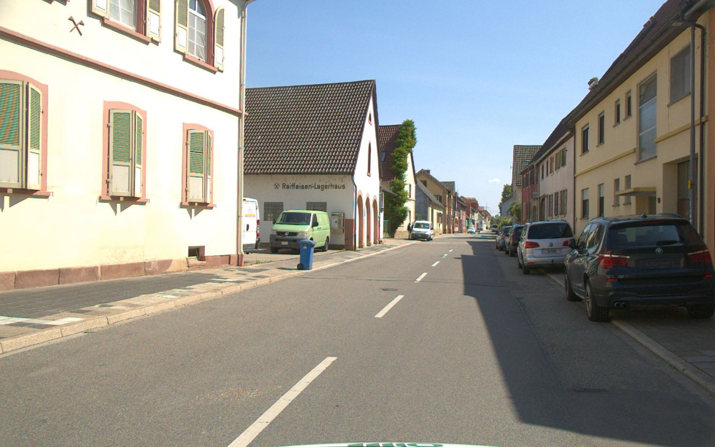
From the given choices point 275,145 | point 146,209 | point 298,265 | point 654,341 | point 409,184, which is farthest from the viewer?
point 409,184

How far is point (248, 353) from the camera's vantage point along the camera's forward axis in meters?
7.01

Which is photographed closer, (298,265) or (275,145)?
(298,265)

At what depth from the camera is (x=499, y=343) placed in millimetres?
7987

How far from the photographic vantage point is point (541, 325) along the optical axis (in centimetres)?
948

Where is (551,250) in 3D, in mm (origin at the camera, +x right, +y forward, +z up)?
(5899, 18839, -924)

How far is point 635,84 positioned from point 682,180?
448cm

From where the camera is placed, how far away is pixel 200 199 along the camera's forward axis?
1629cm

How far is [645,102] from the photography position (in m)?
20.5

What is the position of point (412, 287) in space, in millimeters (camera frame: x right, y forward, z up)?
(1179, 14436, -1552)

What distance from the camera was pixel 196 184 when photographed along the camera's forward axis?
53.3 ft

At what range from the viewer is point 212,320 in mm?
9451

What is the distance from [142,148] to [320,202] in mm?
18886

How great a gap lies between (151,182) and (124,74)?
100 inches

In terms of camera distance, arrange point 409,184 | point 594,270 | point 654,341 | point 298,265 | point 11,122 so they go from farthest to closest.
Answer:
point 409,184 → point 298,265 → point 11,122 → point 594,270 → point 654,341

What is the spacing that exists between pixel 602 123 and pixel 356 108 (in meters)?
14.7

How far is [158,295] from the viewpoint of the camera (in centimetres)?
1123

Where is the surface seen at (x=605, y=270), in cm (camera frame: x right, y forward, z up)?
(379, 940, -76)

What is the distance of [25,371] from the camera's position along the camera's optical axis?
19.8 feet

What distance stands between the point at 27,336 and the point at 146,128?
8.11m

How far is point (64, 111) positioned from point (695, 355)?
38.6ft

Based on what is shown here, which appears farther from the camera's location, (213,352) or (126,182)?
(126,182)

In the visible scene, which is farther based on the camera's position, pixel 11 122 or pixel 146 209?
pixel 146 209
